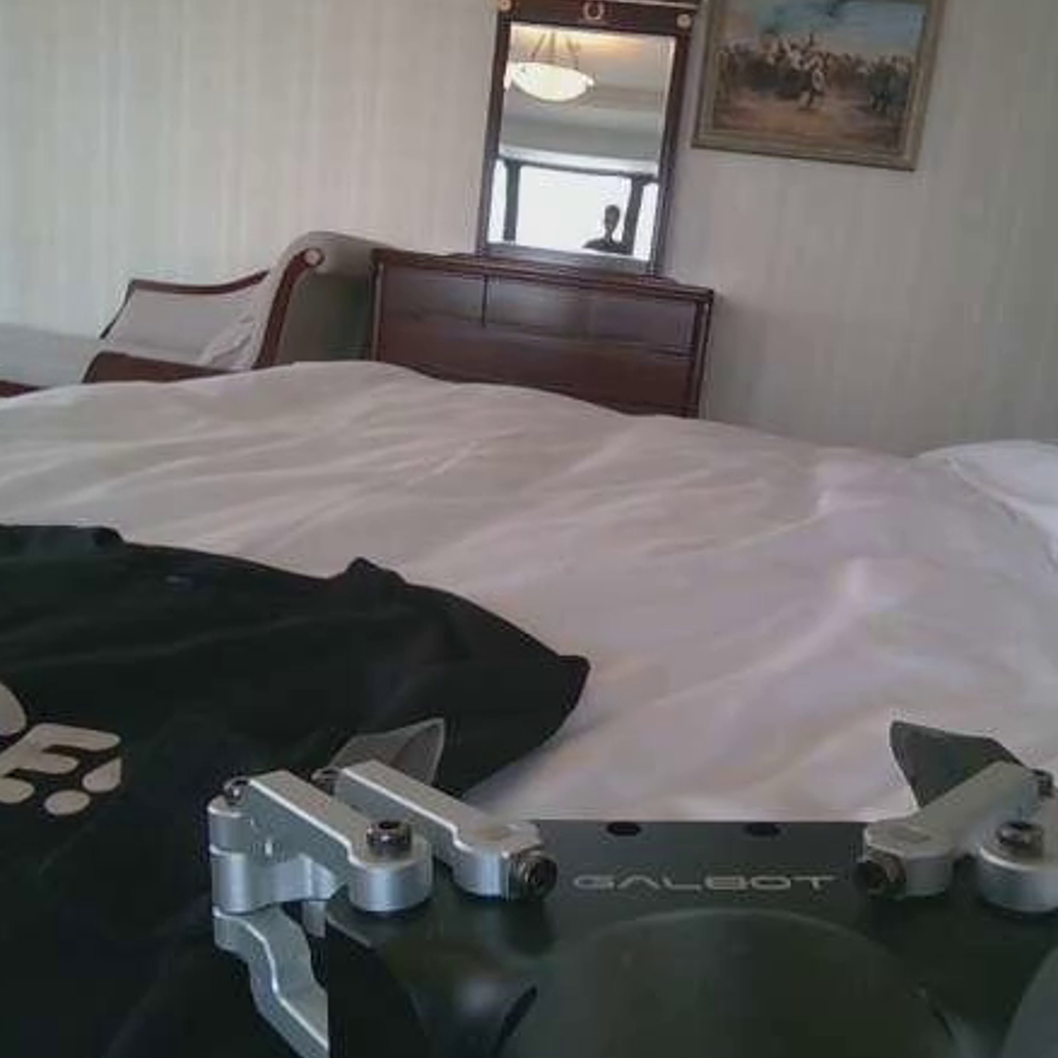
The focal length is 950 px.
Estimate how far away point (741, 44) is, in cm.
334.5
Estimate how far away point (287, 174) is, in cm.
366.1
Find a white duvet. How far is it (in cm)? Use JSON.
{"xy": [772, 598], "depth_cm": 66.9}
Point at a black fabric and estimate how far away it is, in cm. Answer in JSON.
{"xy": [39, 943], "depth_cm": 26.2}
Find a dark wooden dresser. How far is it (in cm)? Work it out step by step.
Location: (618, 341)
Edges: (377, 311), (704, 352)
Size in pixels = √((704 − 377)² + (352 − 311)²) = 330 px
Actual size ≈ 112.6 cm
Distance from the camera = focal length × actual size ÷ size in pixels = 950 × 112.6 ÷ 330 = 324.2 cm
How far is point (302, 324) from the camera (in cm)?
311.7
